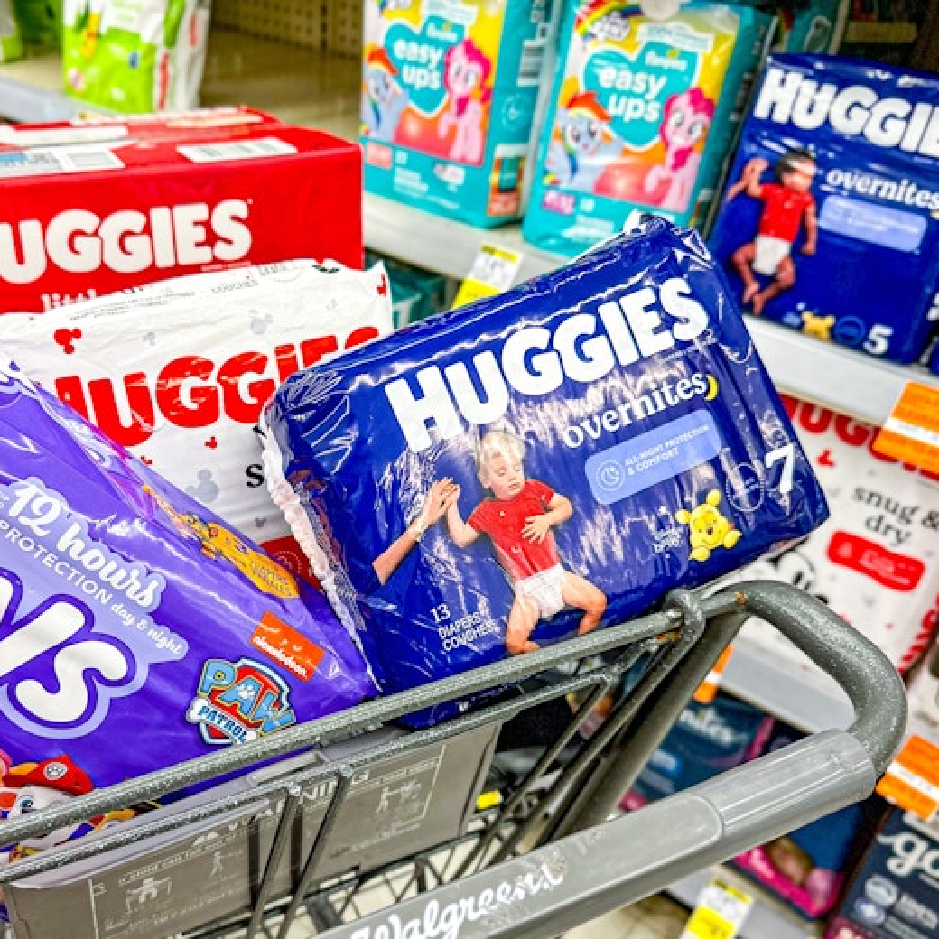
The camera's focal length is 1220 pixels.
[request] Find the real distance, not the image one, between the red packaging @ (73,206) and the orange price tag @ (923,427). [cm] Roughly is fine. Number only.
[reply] 60
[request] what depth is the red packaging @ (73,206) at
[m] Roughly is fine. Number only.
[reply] 0.73
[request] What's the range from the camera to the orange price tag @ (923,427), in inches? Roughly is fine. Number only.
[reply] 34
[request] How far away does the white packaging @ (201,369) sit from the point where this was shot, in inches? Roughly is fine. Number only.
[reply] 28
